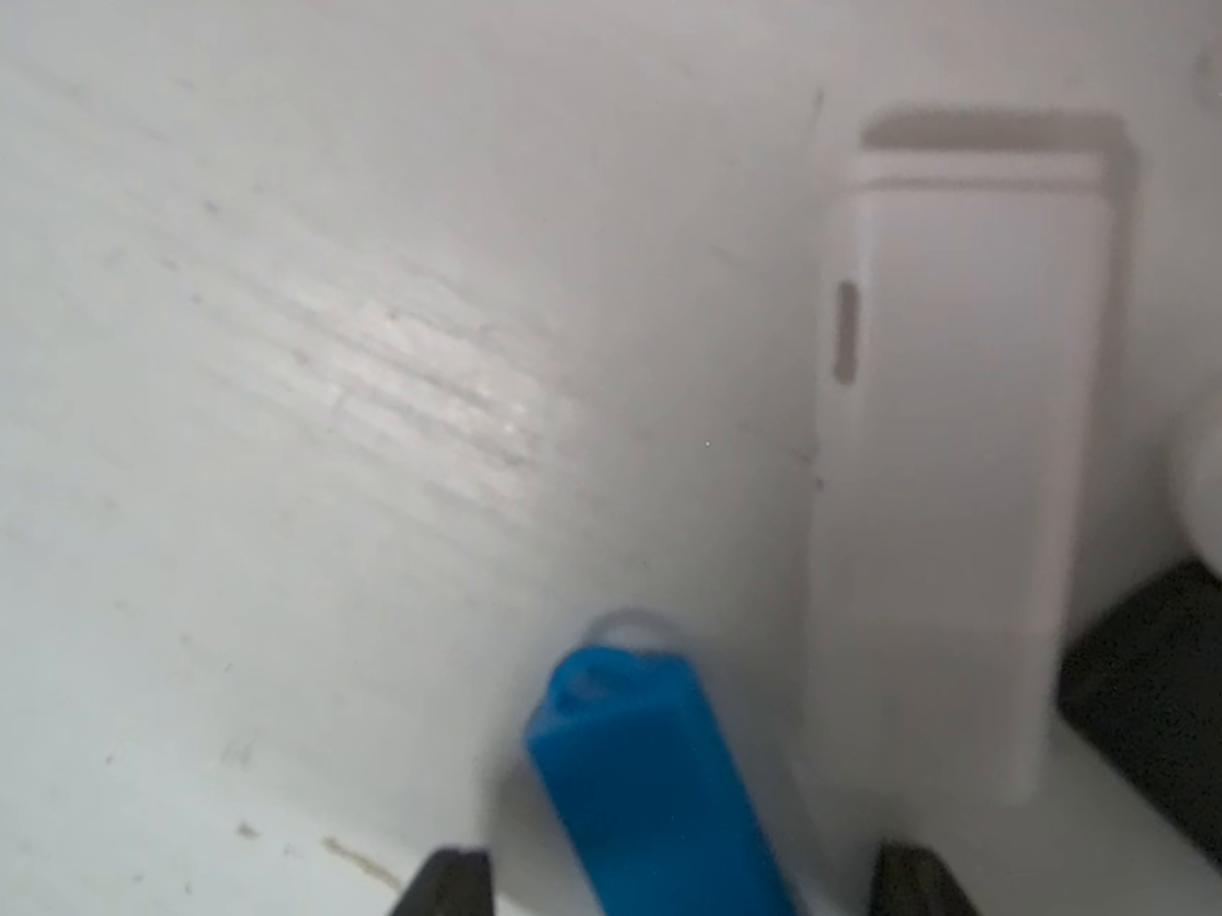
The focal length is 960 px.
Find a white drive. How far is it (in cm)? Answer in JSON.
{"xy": [956, 452], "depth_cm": 7.8}
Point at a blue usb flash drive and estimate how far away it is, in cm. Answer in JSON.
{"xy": [676, 886], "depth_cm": 8.7}
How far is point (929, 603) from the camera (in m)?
0.083
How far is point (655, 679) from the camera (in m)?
0.085
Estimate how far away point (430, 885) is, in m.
0.089
